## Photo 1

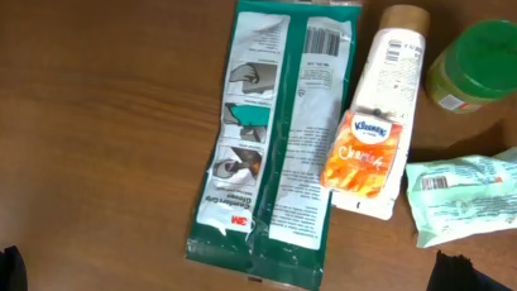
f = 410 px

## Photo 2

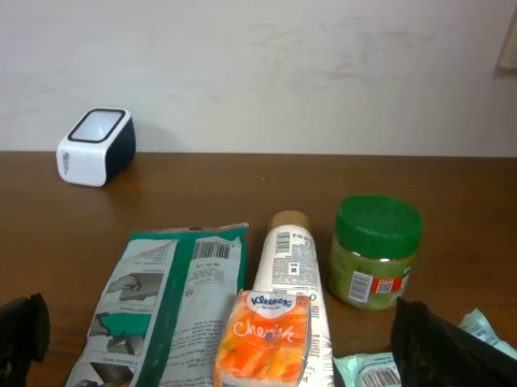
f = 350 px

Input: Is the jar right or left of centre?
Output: right
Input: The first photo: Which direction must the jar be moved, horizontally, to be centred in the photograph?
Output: left
